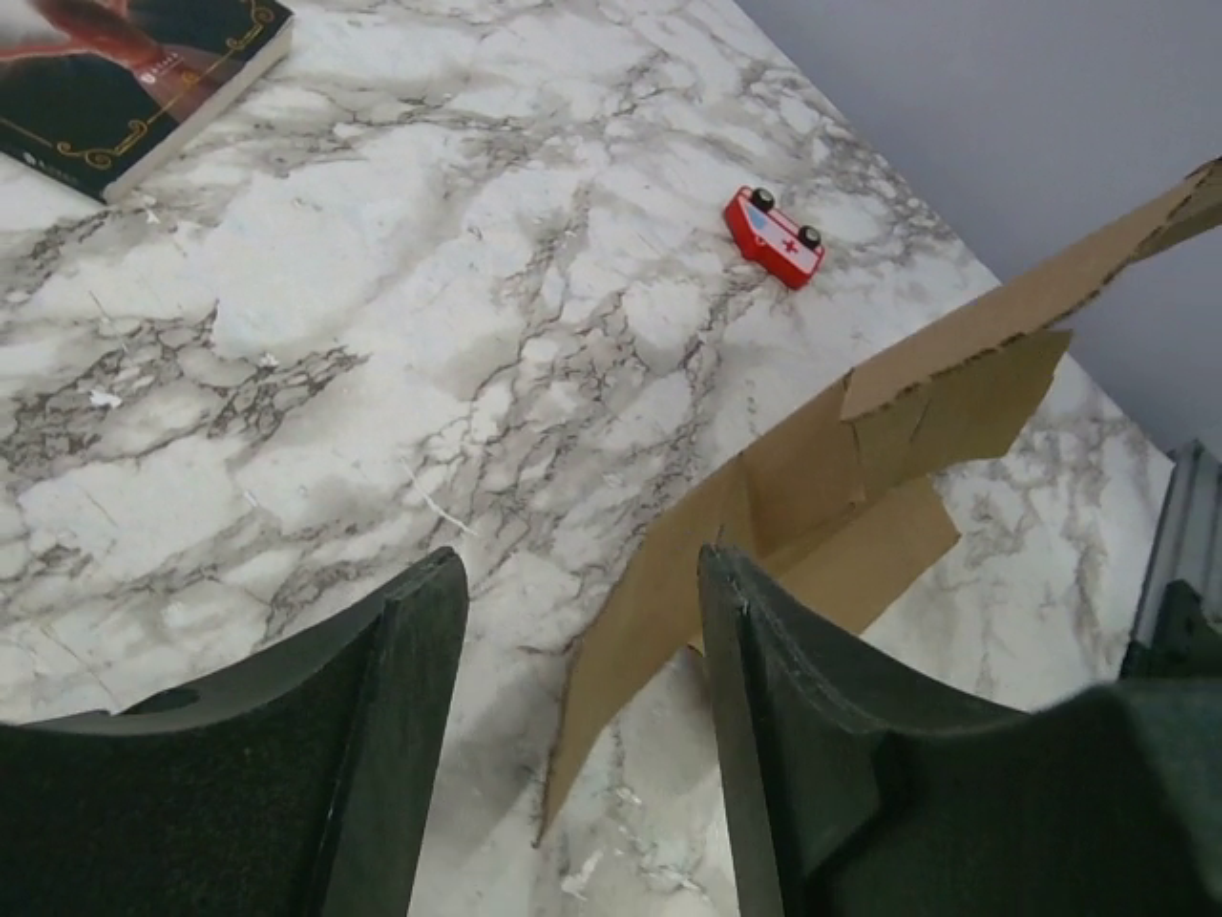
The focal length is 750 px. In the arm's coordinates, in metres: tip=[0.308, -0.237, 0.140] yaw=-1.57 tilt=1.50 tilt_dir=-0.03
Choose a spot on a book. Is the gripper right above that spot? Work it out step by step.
Book: pixel (107, 81)
Where the gripper would land: (417, 731)
Gap right in the picture ≈ -0.168 m
Gap up in the picture ≈ 0.230 m
Picture right, in the arm's axes = (cos(yaw), sin(yaw)) = (cos(-1.57), sin(-1.57)) = (0.001, -1.000)
Picture up, in the arm's axes = (-sin(yaw), cos(yaw)) = (1.000, 0.001)
Move = gap right × picture right + gap up × picture up = -0.168 × (0.001, -1.000) + 0.230 × (1.000, 0.001) = (0.230, 0.168) m
Target = tip + move = (0.308, -0.237) + (0.230, 0.168) = (0.538, -0.069) m
Length of the move = √(0.230² + 0.168²) = 0.285 m
Lined up (within 0.02 m)? 0.285 ≥ 0.02, so no
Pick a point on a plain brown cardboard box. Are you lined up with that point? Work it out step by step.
Plain brown cardboard box: pixel (850, 545)
Where the gripper would land: (417, 731)
Gap right in the picture ≈ 0.196 m
Gap up in the picture ≈ 0.113 m
Picture right, in the arm's axes = (cos(yaw), sin(yaw)) = (cos(-1.57), sin(-1.57)) = (0.001, -1.000)
Picture up, in the arm's axes = (-sin(yaw), cos(yaw)) = (1.000, 0.001)
Move = gap right × picture right + gap up × picture up = 0.196 × (0.001, -1.000) + 0.113 × (1.000, 0.001) = (0.113, -0.196) m
Target = tip + move = (0.308, -0.237) + (0.113, -0.196) = (0.421, -0.433) m
Length of the move = √(0.113² + (-0.196)²) = 0.226 m
Lined up (within 0.02 m)? 0.226 ≥ 0.02, so no
